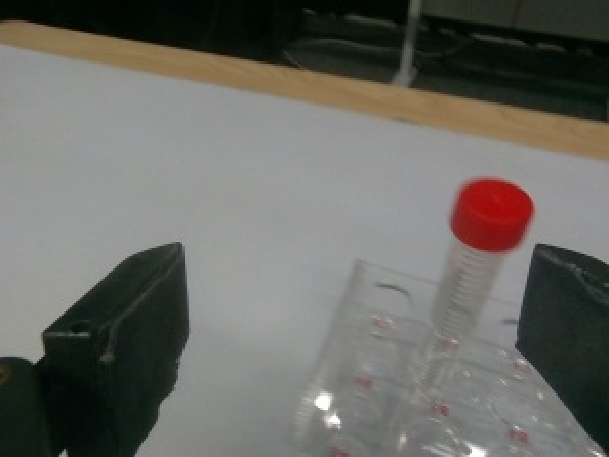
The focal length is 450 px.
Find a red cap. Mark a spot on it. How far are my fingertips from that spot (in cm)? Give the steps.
Where the fingertips would meet: at (344, 271), depth ≈ 11.2 cm
Red cap: at (493, 214), depth ≈ 11.7 cm
Forward = object depth - fingertip depth = 11.7 - 11.2 = 0.5 cm
Right of the fingertips ≈ 4.0 cm
Down from the fingertips ≈ -1.5 cm
Distance = sqrt(forward^2 + right^2 + down^2) = sqrt(0.5^2 + 4.0^2 + (-1.5)^2) = 4.3 cm
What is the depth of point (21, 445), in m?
0.05
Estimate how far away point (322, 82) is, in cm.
46.7
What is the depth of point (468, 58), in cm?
181.9
